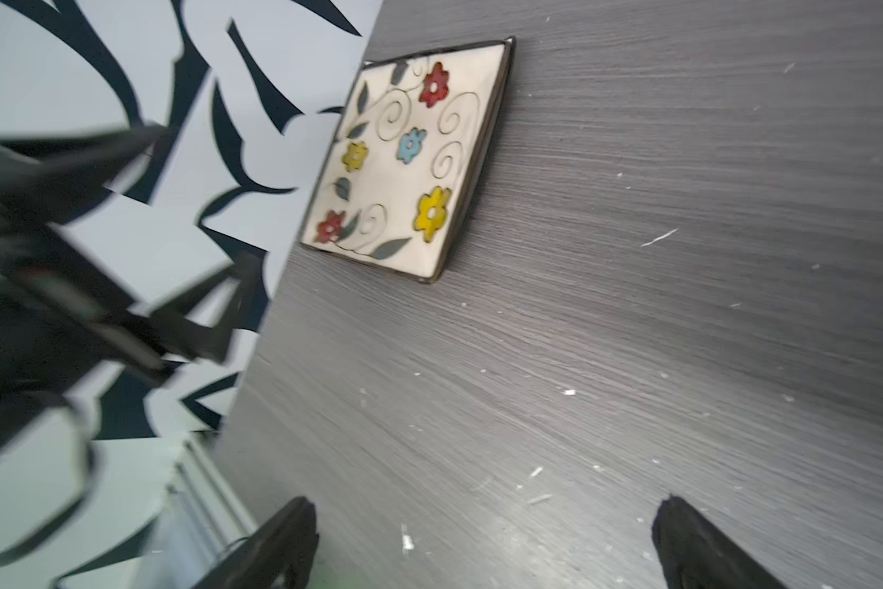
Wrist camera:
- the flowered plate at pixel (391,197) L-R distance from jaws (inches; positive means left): 4
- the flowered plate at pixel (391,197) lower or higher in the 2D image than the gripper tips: higher
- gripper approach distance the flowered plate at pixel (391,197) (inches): 12
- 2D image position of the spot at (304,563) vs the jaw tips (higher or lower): lower
